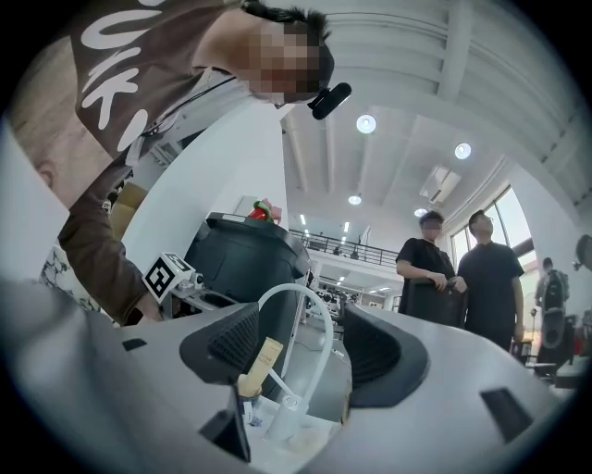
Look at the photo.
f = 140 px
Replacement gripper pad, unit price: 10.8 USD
Compare point (325, 204) with point (385, 272): which one is closer to the camera? Between point (325, 204) and point (385, 272), the one that comes first in depth is point (385, 272).
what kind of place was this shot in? Large indoor workspace with a high ceiling
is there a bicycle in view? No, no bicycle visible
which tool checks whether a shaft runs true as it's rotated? A dial indicator
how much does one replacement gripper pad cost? One replacement gripper pad costs 10.8 USD.
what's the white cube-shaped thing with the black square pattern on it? A fiducial marker cube
Depth comparison between the dark bin at pixel (244, 264) and point (294, 109): which is farther? Comparing how far the dark bin at pixel (244, 264) and point (294, 109) are from the camera, the farther is point (294, 109).
